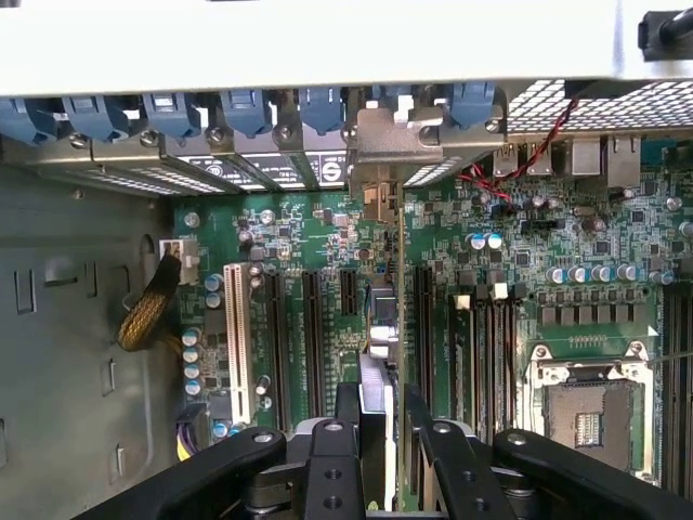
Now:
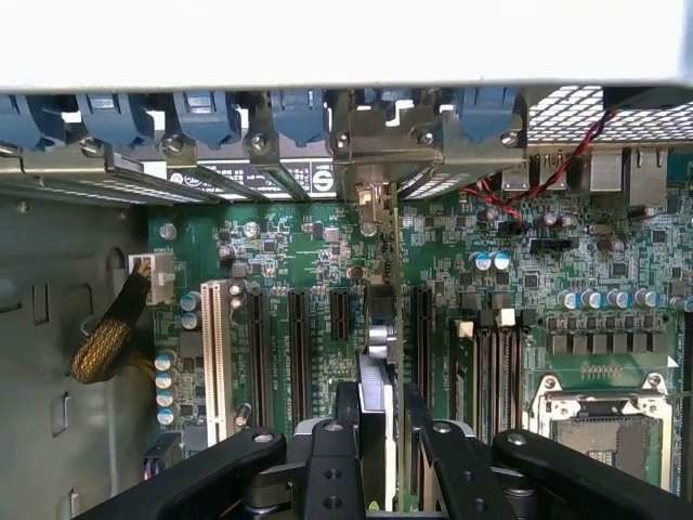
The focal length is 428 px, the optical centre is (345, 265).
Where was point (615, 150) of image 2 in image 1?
[593, 137]
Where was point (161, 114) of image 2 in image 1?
[205, 110]
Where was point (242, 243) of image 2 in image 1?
[259, 229]
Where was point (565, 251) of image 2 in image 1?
[553, 231]
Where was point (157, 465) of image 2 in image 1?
[188, 429]
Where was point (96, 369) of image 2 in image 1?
[140, 336]
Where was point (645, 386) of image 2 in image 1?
[628, 353]
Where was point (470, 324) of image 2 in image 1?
[467, 297]
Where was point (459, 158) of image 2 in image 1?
[451, 142]
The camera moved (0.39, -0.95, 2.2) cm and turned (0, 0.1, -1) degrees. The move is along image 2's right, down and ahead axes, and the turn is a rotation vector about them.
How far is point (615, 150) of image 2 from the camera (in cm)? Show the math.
In image 1: (593, 137)
Lens distortion: small
With the camera's turn undone = (593, 137) rotated by (0, -0.1, 1) degrees = (594, 141)
Disparity in x = 594 - 615 = -21 px
Pixels from centre = 594 - 345 = 249 px
Depth = (focal length * move right - pixels from centre * move ahead) / disparity = (428 * 0.39 - 249 * 2.2) / (-21) = (166.92 - 547.8) / (-21) = -380.88 / (-21) = 18.1 cm
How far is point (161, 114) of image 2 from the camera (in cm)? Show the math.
In image 1: (205, 110)
Lens distortion: small
With the camera's turn undone = (205, 110) rotated by (0, -0.1, 1) degrees = (207, 107)
Disparity in x = 207 - 161 = 46 px
Pixels from centre = 207 - 345 = -138 px
Depth = (focal length * move right - pixels from centre * move ahead) / disparity = (428 * 0.39 - (-138) * 2.2) / 46 = (166.92 - (-303.6)) / 46 = 470.52 / 46 = 10.2 cm
